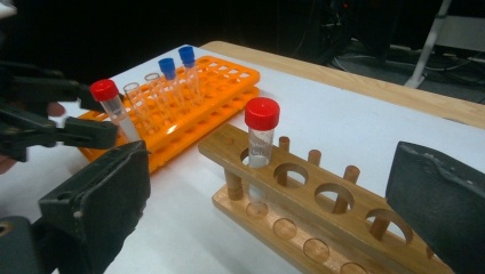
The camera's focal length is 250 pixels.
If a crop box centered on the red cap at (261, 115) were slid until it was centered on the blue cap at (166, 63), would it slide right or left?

Left

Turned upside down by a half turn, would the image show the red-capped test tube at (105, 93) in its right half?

Yes

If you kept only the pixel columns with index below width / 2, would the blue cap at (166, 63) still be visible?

Yes

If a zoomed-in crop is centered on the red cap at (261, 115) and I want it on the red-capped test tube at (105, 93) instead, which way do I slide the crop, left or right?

Left

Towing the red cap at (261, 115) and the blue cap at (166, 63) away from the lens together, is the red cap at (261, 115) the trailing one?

Yes

